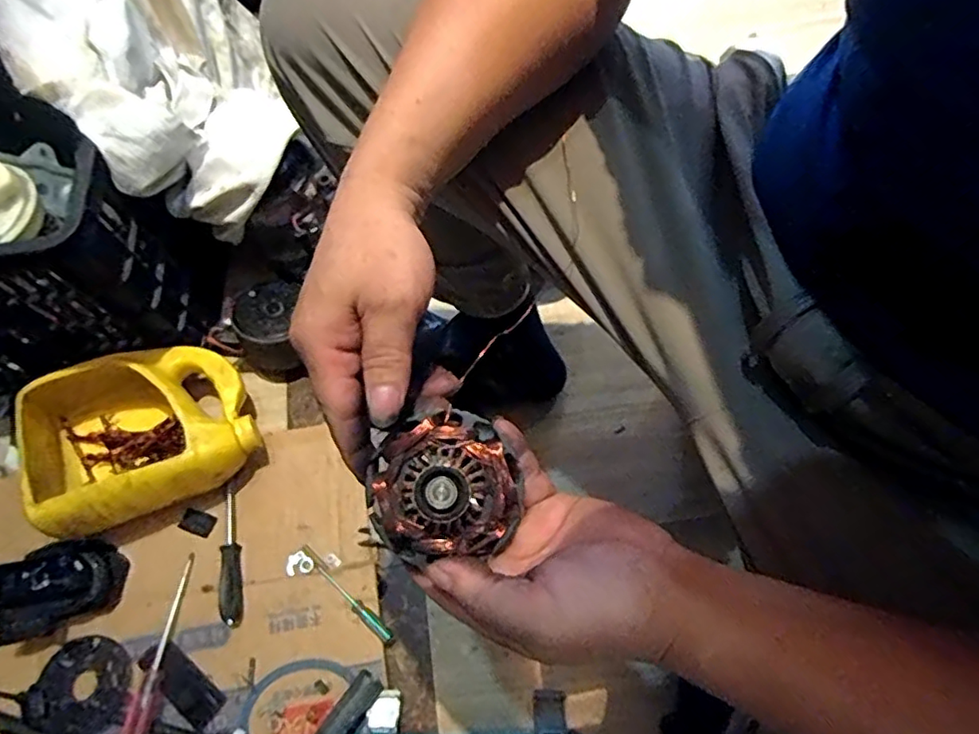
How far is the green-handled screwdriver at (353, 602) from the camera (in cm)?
63.4
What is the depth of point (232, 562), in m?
0.64
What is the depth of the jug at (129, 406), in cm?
67.1
